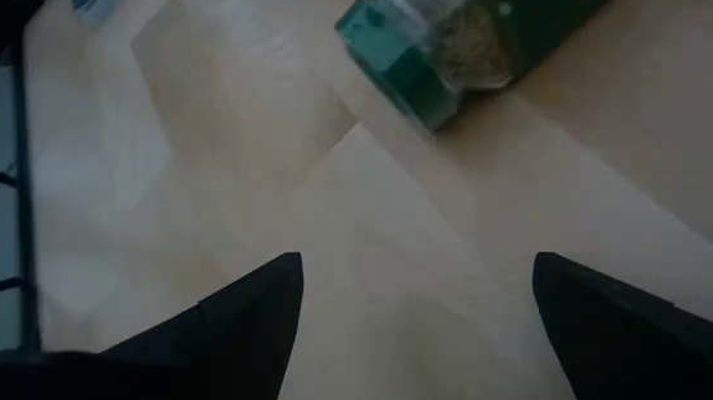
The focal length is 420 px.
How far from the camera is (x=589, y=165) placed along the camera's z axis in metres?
0.112

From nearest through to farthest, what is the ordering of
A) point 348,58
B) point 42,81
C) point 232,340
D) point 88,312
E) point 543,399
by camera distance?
point 232,340, point 543,399, point 348,58, point 88,312, point 42,81

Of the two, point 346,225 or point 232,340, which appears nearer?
point 232,340

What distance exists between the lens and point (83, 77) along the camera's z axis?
32.6 cm

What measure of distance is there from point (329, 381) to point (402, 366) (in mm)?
26

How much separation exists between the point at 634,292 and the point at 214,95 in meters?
0.207

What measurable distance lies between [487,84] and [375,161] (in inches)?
1.85

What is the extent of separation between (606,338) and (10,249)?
0.346 metres

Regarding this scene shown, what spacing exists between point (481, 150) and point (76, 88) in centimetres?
32.7

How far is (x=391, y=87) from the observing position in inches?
4.67

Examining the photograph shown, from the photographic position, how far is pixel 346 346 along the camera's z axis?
0.132 meters

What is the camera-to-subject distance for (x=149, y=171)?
0.230 meters

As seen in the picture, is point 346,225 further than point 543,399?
Yes

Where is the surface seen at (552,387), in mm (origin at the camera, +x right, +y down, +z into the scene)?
(48, 46, 99)

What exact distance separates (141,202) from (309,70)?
4.51 inches

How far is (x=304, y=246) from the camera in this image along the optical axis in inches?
6.11

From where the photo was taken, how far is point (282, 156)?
7.03 inches

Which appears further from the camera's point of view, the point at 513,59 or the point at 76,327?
the point at 76,327

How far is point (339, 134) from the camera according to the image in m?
0.165

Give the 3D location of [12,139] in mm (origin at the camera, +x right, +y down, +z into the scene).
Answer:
(-286, -50, 359)

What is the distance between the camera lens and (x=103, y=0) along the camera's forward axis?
33.9 cm

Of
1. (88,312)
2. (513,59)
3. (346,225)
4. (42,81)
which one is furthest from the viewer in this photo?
(42,81)

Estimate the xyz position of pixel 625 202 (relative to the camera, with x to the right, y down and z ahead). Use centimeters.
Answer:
(7.0, 0.1, 10.4)
